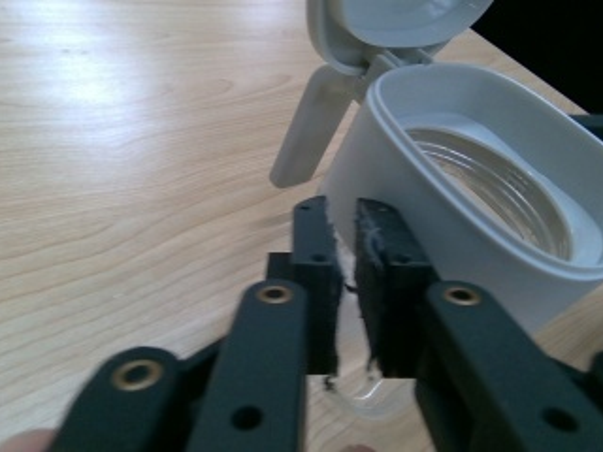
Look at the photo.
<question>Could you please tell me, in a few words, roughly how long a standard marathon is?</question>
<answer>About 42 kilometres</answer>
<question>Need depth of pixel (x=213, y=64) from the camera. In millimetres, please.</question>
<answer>around 285 millimetres</answer>
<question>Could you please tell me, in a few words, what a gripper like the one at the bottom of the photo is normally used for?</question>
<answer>Grasping and moving objects</answer>
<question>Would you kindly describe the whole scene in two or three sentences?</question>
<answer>A dark gripper with two jaws reaches in from the bottom of the view over a light wood-grain surface. Near its tips is a pale plastic piece with an open top, a round opening inside and a flip-up lid, with clear plastic visible below. The top right corner of the view is dark.</answer>
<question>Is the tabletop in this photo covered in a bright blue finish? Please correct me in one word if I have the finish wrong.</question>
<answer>Woodgrain</answer>
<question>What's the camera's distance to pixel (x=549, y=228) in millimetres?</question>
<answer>around 126 millimetres</answer>
